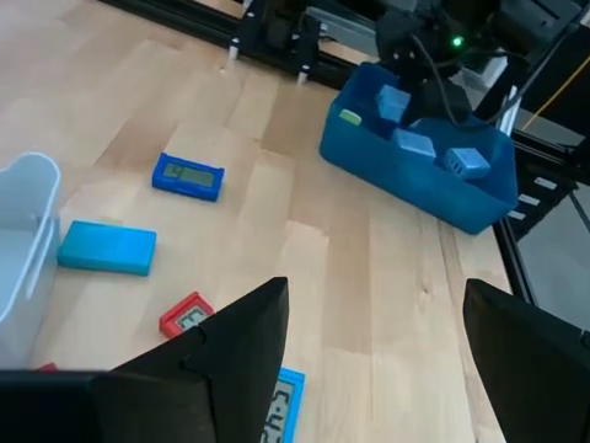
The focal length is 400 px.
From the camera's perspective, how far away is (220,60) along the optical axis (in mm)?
586

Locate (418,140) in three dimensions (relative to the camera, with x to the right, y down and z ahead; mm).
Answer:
(161, -105, 503)

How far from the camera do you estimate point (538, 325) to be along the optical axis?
0.234 ft

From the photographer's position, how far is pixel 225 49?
0.611 m

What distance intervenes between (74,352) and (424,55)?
0.447 meters

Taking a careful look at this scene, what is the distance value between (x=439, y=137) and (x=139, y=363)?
61.3cm

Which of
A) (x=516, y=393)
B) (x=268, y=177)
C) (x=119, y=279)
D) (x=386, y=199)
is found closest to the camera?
(x=516, y=393)

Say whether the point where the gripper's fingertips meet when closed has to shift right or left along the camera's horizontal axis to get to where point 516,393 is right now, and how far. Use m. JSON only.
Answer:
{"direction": "right", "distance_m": 0.022}

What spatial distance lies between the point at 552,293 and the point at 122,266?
2.007 meters

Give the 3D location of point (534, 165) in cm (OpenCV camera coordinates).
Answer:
(43.2, -10.1, 67.5)

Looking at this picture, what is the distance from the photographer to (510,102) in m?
0.587

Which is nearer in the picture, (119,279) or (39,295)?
(39,295)

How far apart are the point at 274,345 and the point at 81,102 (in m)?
0.443

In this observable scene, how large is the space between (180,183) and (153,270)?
0.094m

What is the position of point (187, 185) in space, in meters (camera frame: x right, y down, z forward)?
(-0.102, -0.035, 0.396)

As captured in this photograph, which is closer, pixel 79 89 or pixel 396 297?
pixel 396 297

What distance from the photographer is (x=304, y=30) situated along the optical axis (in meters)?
0.664

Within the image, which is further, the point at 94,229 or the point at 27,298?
the point at 94,229

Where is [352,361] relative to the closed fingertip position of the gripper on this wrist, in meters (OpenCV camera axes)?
(0.027, 0.098, 0.225)

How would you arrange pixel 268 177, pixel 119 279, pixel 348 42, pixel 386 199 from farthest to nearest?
1. pixel 348 42
2. pixel 386 199
3. pixel 268 177
4. pixel 119 279

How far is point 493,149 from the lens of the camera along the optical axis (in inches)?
22.51

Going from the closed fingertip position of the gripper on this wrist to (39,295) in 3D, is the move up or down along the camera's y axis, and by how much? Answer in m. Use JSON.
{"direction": "down", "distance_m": 0.028}

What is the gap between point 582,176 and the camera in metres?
0.687

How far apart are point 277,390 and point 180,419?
10.06 inches

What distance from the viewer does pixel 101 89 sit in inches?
18.45

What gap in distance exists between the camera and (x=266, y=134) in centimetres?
50.4

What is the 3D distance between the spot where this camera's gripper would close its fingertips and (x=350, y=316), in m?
0.265
